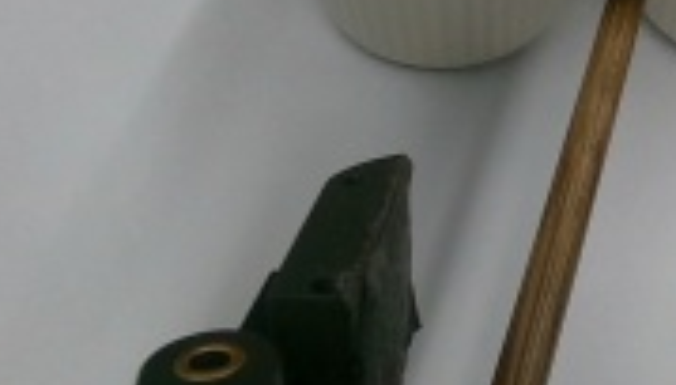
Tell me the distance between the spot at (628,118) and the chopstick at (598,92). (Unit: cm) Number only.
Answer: 13.8
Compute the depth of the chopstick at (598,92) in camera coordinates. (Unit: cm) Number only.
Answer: 11.5
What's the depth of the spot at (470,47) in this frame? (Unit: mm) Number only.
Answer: 247
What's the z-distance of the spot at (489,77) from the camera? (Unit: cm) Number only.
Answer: 25.8
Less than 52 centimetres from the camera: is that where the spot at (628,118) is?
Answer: yes
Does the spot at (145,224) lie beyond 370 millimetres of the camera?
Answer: no
